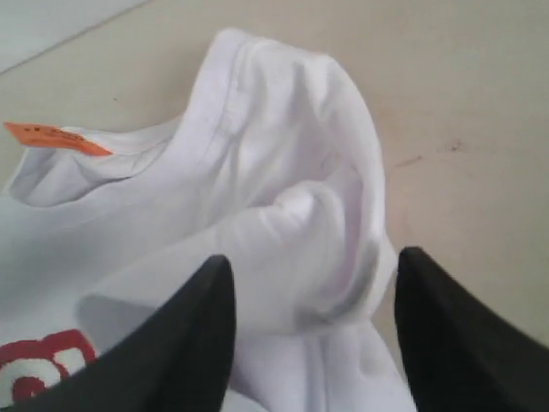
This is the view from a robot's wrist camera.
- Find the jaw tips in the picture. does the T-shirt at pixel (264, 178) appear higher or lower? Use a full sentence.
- In the picture, the T-shirt at pixel (264, 178) appears higher than the jaw tips.
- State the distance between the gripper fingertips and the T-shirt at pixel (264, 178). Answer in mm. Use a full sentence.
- The distance separating the T-shirt at pixel (264, 178) from the fingertips is 88 mm.
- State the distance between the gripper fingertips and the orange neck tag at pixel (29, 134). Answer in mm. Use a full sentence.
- The distance separating the orange neck tag at pixel (29, 134) from the fingertips is 158 mm.
